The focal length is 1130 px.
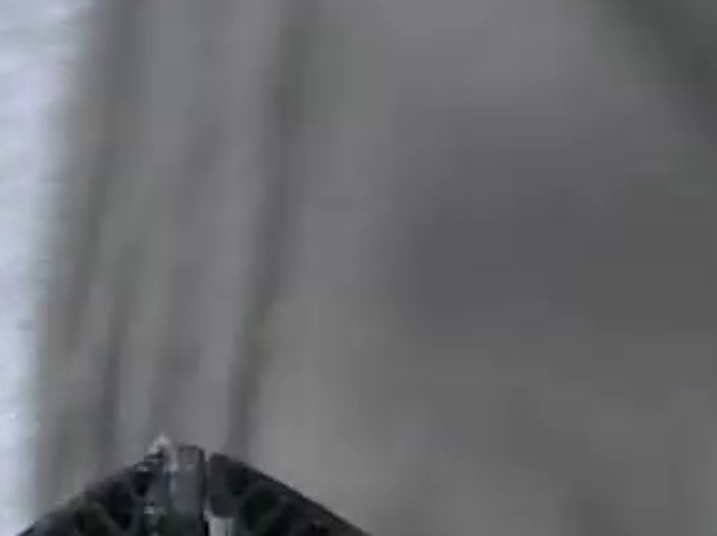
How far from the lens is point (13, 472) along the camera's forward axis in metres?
0.18

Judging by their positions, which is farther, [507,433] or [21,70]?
[507,433]

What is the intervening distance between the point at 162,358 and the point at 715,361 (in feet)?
0.29

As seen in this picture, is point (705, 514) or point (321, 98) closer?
point (321, 98)

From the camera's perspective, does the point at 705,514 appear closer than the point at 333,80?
No

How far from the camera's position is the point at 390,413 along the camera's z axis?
0.18 m

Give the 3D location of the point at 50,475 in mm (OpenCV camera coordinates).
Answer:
(-49, 33, 176)

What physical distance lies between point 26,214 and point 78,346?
0.072 feet

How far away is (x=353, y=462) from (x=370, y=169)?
47mm

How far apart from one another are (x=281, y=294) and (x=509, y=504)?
0.05 m

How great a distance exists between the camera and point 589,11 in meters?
0.17

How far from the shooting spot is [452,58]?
169 millimetres

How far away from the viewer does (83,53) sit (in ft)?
0.53

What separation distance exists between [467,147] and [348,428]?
4.8 cm

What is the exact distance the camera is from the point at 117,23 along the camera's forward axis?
162 mm

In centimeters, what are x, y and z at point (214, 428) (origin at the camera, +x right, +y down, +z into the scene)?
(-2.3, 2.6, 17.8)

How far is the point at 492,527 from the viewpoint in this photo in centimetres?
18.8

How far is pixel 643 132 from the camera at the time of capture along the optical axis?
17.5 centimetres

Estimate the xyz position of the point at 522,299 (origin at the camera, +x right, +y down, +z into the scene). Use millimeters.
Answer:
(25, 5, 179)

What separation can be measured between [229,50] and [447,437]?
0.07 metres

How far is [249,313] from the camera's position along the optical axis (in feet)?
0.57
